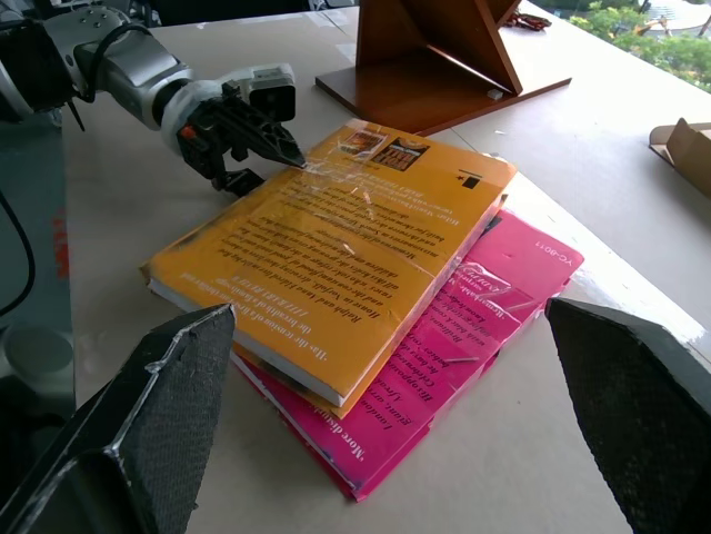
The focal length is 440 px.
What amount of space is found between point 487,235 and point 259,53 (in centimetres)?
43.0

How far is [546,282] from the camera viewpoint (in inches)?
11.59

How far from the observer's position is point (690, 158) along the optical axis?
41.8cm

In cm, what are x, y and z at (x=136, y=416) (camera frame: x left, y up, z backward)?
(2.9, -2.0, -6.0)

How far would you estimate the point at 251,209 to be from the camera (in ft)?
1.04

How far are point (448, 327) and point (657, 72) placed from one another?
589 millimetres

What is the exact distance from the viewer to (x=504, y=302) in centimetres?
28.1

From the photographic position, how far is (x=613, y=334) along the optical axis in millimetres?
76

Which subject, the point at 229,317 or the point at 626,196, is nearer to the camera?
the point at 229,317

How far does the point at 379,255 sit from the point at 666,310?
21.6cm

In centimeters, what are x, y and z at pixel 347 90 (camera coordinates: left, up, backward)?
(0.3, 20.3, -50.0)

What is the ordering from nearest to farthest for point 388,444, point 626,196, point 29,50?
point 388,444, point 29,50, point 626,196

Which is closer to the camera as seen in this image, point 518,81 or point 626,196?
point 626,196

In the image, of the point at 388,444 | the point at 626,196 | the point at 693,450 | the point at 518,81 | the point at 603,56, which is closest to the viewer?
the point at 693,450

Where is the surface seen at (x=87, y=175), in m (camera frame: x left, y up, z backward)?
(0.238, 0.084, -0.393)

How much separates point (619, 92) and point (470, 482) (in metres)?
0.54

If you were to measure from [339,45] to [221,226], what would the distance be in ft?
1.39

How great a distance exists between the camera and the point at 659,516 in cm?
6.5

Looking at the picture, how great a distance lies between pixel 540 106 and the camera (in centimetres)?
51.7

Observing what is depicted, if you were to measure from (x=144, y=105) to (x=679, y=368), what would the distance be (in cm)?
35.5

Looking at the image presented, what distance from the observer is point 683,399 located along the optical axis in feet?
0.20

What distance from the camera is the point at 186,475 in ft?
0.24

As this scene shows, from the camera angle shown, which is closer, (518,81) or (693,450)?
(693,450)
